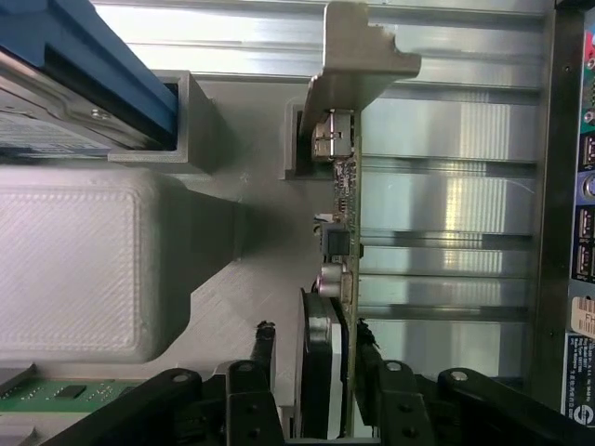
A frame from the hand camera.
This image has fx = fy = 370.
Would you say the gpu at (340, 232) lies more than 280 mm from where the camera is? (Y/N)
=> N.
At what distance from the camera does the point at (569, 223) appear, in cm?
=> ~18.2 cm.
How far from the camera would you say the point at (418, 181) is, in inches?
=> ~7.8 in.
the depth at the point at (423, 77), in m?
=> ~0.196 m.
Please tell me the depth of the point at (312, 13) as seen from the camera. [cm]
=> ~19.4 cm.
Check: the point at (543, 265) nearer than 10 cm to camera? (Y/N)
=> N.
